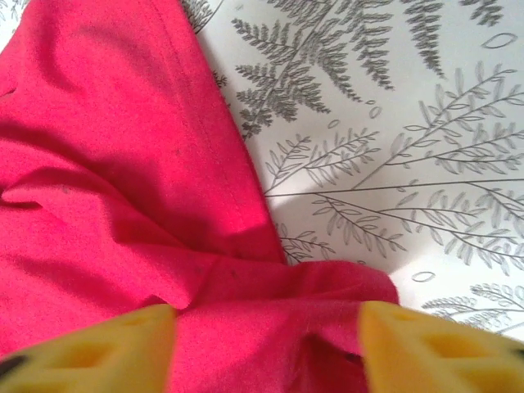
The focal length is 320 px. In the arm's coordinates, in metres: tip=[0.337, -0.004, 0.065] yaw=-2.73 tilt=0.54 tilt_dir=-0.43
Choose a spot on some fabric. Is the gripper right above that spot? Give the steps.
Fabric: at (133, 200)
Where the gripper would land: (305, 276)
Offset right in the picture: about -0.091 m
Offset up in the picture: about 0.031 m
Picture right, in the arm's axes = (cos(yaw), sin(yaw)) = (cos(-2.73), sin(-2.73)) = (-0.916, -0.400)
Picture up, in the arm's axes = (-sin(yaw), cos(yaw)) = (0.400, -0.916)
Move = offset right * picture right + offset up * picture up = -0.091 * (-0.916, -0.400) + 0.031 * (0.400, -0.916) = (0.096, 0.008) m
Target = tip + move = (0.337, -0.004) + (0.096, 0.008) = (0.433, 0.004) m
Distance to move = sqrt(0.096^2 + 0.008^2) = 0.096 m
Lined up (within 0.02 m)? 0.096 >= 0.02, so no
